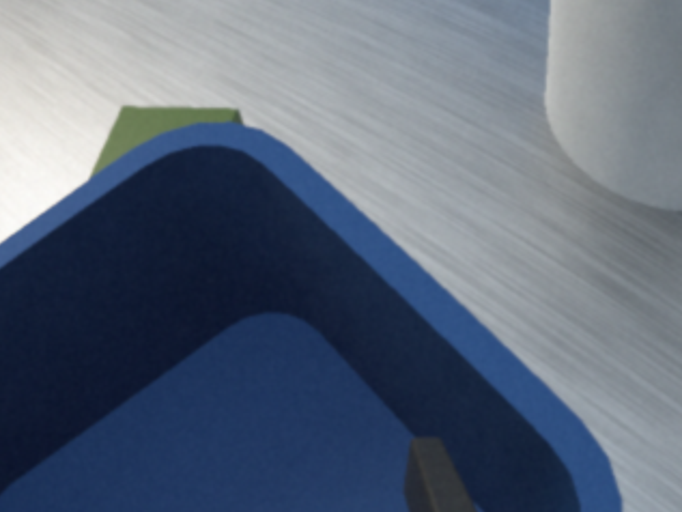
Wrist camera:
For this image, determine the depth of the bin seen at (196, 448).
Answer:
Close to 196 millimeters.
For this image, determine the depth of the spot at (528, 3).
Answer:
Close to 278 millimeters.
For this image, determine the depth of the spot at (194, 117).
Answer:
Close to 229 millimeters.
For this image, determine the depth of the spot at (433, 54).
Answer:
Close to 269 millimeters.
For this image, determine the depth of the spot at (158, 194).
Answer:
Close to 166 millimeters.
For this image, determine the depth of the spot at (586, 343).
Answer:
Close to 202 millimeters.
